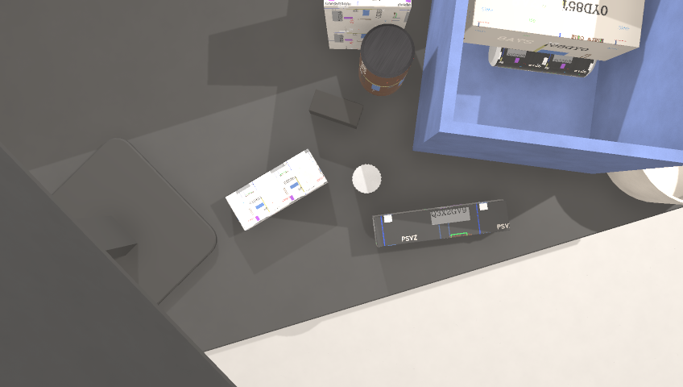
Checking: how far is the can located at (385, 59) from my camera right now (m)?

0.618

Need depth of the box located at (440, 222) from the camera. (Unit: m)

0.699

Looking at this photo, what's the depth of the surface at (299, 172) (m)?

0.713

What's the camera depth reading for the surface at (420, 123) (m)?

0.690

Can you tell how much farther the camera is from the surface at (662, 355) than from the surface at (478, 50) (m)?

0.852

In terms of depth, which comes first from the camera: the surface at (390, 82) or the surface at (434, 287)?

surface at (390, 82)

